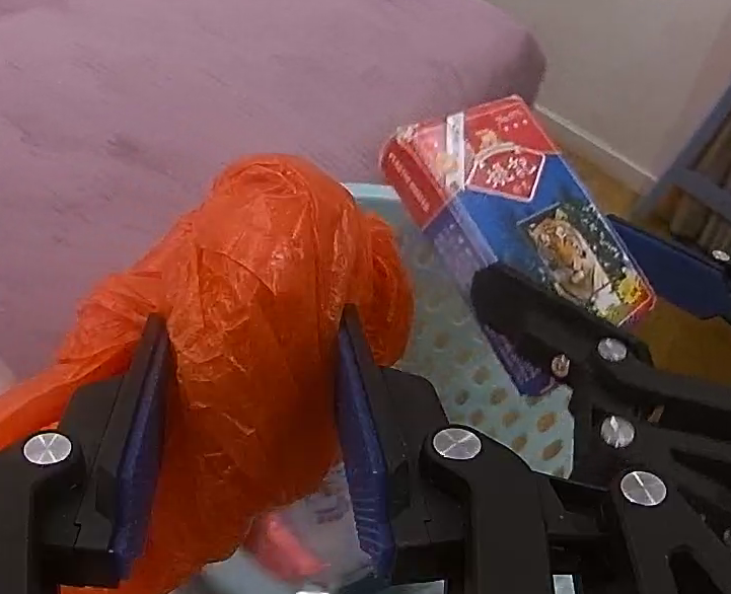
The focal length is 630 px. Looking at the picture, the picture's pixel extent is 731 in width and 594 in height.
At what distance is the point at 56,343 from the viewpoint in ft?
1.40

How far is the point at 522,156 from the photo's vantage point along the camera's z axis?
193 mm

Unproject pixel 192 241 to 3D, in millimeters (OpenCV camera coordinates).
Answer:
(-35, -11, 124)

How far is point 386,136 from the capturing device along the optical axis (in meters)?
0.71

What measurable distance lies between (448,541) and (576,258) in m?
0.12

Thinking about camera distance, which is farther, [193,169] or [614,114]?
[614,114]

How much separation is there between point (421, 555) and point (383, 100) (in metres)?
0.74

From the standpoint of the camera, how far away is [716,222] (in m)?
1.68

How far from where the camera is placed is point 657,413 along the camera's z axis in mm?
110

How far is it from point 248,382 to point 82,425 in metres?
0.03

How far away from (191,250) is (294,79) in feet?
2.18

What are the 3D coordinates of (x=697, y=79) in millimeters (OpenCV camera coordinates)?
(973, -556, 1529)

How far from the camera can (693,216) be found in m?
1.71

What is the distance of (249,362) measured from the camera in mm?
110

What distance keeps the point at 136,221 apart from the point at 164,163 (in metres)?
0.08

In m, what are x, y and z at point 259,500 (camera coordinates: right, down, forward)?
(-0.020, 0.041, 0.119)

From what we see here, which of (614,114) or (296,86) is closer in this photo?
(296,86)

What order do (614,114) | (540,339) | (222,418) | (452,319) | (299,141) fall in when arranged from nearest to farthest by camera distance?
(222,418) → (540,339) → (452,319) → (299,141) → (614,114)

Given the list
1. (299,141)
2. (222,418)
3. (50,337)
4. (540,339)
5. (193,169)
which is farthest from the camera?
(299,141)

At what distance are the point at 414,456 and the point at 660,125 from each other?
1.88 meters

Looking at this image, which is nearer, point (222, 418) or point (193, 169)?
point (222, 418)

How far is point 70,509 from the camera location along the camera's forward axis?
2.73 inches

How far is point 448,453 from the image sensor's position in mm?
83
